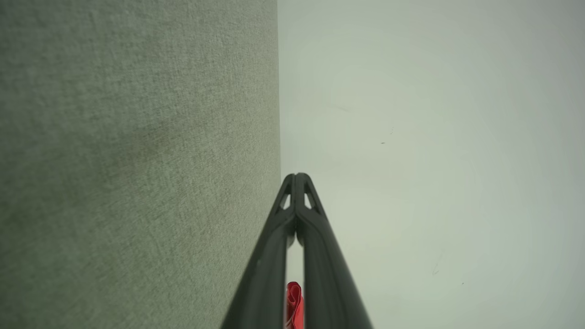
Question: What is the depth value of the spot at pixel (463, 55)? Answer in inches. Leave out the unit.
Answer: 14.9

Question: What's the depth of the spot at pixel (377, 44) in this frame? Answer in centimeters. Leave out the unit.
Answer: 39.6

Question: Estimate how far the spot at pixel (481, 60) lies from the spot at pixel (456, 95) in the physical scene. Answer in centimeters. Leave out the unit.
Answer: 6.8

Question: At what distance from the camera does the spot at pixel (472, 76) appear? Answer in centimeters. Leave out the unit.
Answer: 38.0

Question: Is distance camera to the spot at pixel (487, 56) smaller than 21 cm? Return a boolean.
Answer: False

